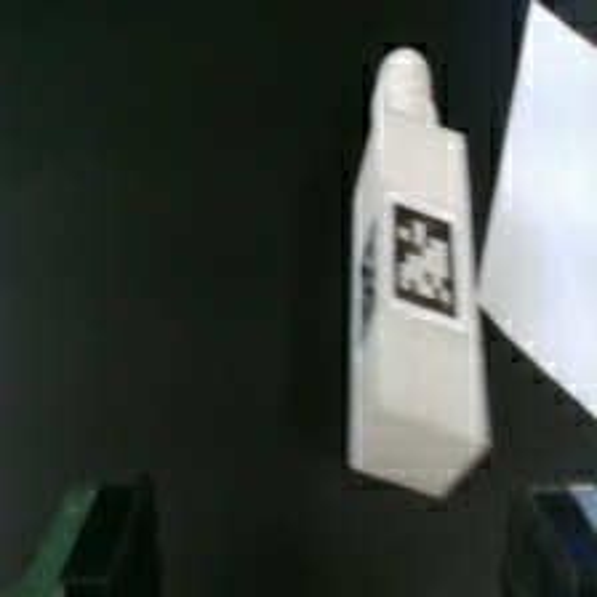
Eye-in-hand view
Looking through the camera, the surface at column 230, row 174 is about 16 centimetres away.
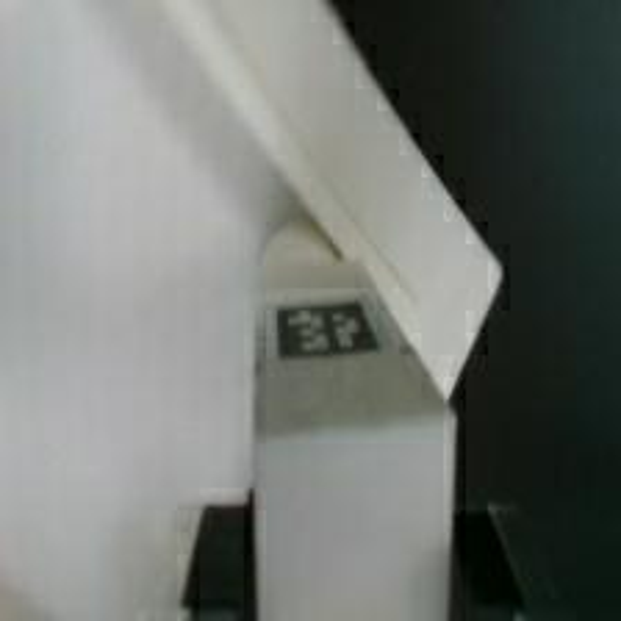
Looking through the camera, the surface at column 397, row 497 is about 7 centimetres away.
